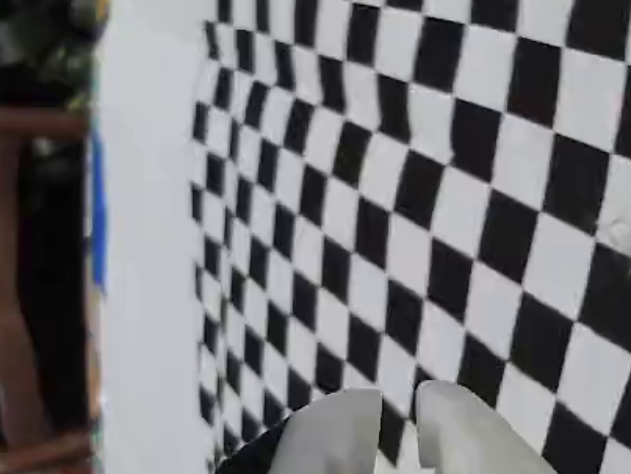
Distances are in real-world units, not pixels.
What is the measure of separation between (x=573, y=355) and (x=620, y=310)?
0.020 meters

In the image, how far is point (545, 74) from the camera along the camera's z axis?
19.4 centimetres

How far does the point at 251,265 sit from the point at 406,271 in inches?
4.52

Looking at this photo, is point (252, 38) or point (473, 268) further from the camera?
point (252, 38)

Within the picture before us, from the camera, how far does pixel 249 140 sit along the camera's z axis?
0.352 m

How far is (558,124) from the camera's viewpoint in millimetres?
192

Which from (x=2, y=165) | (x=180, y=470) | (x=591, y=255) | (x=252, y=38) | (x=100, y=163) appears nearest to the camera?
(x=591, y=255)

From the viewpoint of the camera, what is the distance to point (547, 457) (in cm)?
20.0

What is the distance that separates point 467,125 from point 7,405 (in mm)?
707

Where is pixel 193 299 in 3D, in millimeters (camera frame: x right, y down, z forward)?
(-63, 32, 438)

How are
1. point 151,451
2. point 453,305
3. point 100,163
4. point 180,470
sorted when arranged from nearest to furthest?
point 453,305
point 180,470
point 151,451
point 100,163

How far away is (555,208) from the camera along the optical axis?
7.65 inches

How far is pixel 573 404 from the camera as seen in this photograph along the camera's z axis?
19.1 cm

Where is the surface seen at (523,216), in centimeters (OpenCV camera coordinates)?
(5.0, -0.5, 20.4)

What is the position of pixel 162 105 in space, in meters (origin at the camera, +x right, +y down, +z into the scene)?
(-0.083, -0.072, 0.457)

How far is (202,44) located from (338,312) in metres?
0.170

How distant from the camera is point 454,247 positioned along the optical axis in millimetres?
231

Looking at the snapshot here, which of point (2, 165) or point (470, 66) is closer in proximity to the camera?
point (470, 66)

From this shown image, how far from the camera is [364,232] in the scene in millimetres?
273

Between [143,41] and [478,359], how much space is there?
0.333m

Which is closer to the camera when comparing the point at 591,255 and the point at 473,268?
the point at 591,255

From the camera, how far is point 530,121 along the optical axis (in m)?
0.201

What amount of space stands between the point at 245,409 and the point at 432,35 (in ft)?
0.675
